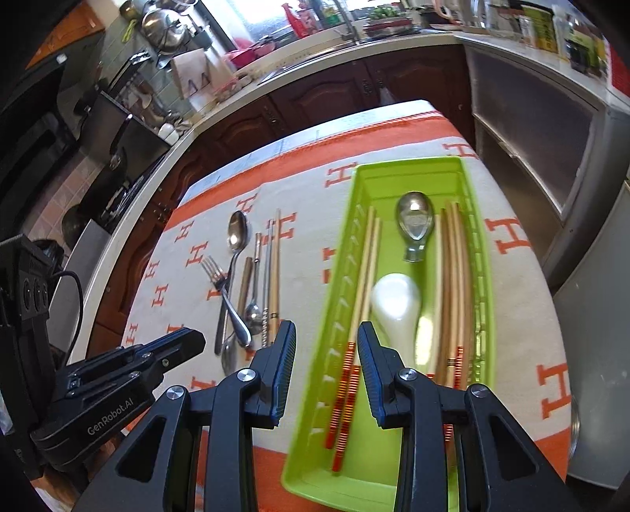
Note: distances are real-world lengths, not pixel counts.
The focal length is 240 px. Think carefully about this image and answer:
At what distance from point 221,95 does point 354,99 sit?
0.73 metres

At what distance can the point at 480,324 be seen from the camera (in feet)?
0.47

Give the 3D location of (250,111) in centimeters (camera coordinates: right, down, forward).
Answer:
(-29.0, -61.4, 74.7)

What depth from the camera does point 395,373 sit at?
8.0cm

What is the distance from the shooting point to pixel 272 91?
0.69 meters

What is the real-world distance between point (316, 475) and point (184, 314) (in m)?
0.28

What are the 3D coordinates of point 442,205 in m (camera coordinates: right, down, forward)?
(0.125, -0.070, 0.230)

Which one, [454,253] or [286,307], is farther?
[286,307]

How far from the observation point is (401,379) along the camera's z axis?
0.250ft

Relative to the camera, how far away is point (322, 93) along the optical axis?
70.2 centimetres

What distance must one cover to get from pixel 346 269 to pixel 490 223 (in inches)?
6.11

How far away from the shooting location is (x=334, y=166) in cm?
34.6

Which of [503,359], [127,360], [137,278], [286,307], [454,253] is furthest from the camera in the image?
[137,278]

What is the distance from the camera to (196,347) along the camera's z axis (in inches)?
5.99

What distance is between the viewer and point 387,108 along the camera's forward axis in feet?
1.34

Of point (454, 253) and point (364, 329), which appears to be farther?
point (454, 253)

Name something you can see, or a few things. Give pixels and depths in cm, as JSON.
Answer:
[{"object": "white spoon", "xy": [394, 303], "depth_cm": 18.1}, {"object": "metal spoon", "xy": [414, 229], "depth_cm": 22.1}, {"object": "green tray", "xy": [478, 252], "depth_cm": 16.0}]

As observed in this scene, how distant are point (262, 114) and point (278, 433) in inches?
38.18
